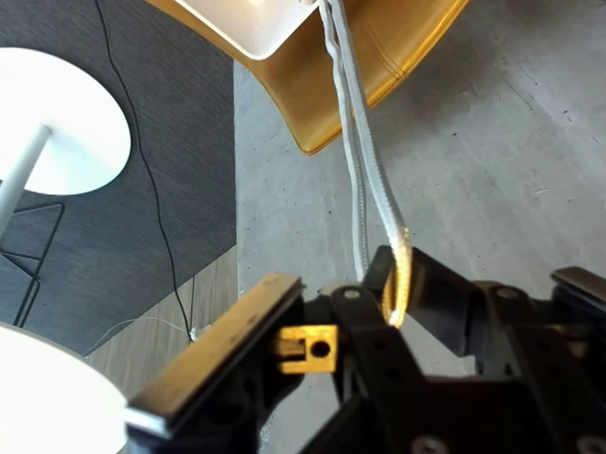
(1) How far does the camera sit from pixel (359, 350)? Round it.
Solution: 10 centimeters
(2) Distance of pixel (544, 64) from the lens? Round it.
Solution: 64 centimeters
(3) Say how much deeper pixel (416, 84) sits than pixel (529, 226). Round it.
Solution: 26 centimeters
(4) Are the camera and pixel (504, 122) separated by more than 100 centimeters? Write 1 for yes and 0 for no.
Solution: 0
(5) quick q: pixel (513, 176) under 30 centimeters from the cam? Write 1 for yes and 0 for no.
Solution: 0
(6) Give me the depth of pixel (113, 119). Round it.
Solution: 162 centimeters
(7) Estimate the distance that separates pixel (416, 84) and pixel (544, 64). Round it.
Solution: 22 centimeters
